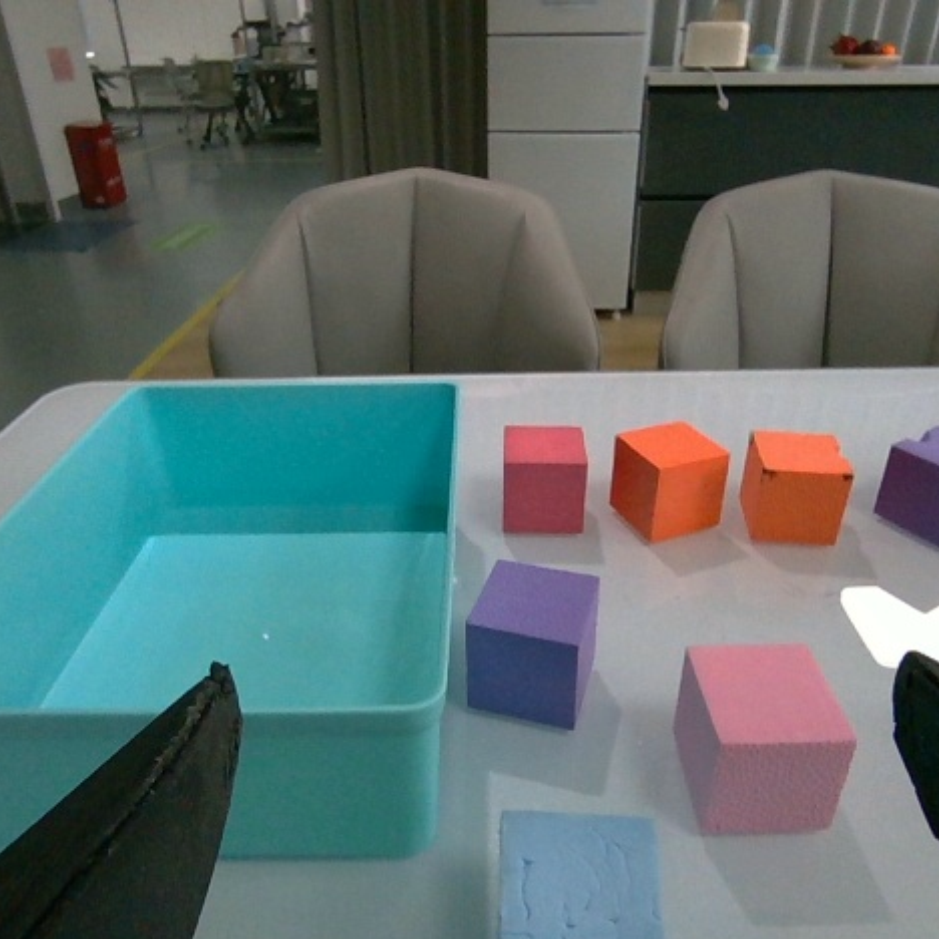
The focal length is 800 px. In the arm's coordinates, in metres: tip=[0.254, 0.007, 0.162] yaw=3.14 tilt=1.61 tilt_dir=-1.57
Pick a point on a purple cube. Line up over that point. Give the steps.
Purple cube: at (532, 622)
Where the gripper would land: below the image
Gap right in the image ≈ 0.029 m
Gap up in the image ≈ 0.245 m
Image right, in the arm's axes = (cos(yaw), sin(yaw)) = (cos(3.14), sin(3.14)) = (-1.000, 0.002)
Image up, in the arm's axes = (-sin(yaw), cos(yaw)) = (-0.002, -1.000)
Move = gap right × image right + gap up × image up = 0.029 × (-1.000, 0.002) + 0.245 × (-0.002, -1.000) = (-0.029, -0.245) m
Target = tip + move = (0.254, 0.007) + (-0.029, -0.245) = (0.225, -0.238) m
Distance to move = √((-0.029)² + (-0.245)²) = 0.247 m
Lined up to begin with (within 0.02 m)? 0.247 ≥ 0.02, so no
